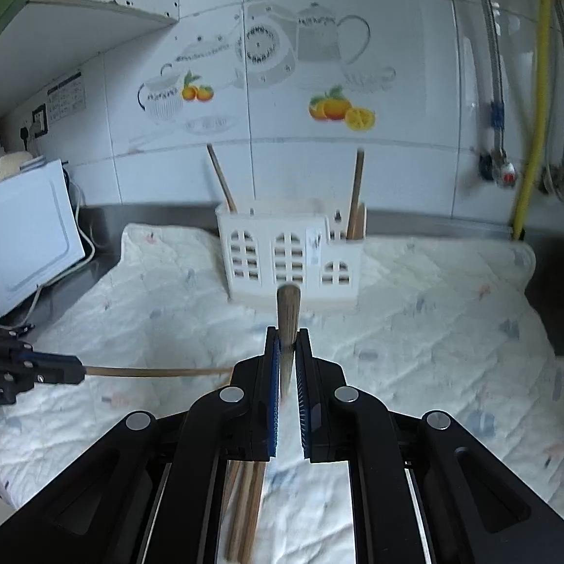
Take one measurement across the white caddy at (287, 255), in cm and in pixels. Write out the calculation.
True size ≈ 18.4 cm
Endpoints: (223, 256), (361, 255)
Size in the image = √((361 − 223)² + (256 − 255)²) = 138 px
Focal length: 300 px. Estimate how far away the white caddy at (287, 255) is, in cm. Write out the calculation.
Depth = focal length × true size / size in the image = 300 × 18.4 / 138 = 40.0 cm
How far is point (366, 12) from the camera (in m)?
0.313
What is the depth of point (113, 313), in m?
0.421
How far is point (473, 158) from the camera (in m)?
0.371
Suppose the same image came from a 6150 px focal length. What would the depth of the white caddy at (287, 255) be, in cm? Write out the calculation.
Depth = focal length × true size / size in the image = 6150 × 18.4 / 138 = 820.0 cm
